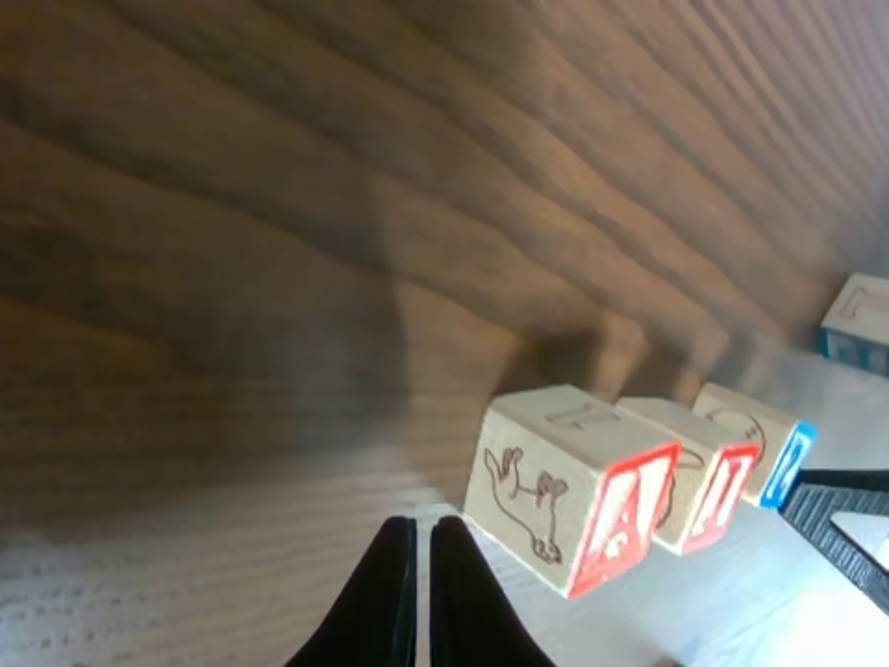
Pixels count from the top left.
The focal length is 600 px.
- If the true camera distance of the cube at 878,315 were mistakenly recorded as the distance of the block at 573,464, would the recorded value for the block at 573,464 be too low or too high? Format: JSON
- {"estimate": "too high"}
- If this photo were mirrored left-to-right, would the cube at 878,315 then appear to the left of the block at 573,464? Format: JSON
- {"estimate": "yes"}
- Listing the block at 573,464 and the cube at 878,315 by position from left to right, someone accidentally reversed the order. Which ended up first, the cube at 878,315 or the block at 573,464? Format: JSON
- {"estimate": "the cube"}
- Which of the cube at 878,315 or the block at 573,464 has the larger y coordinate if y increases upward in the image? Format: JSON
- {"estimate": "the cube"}
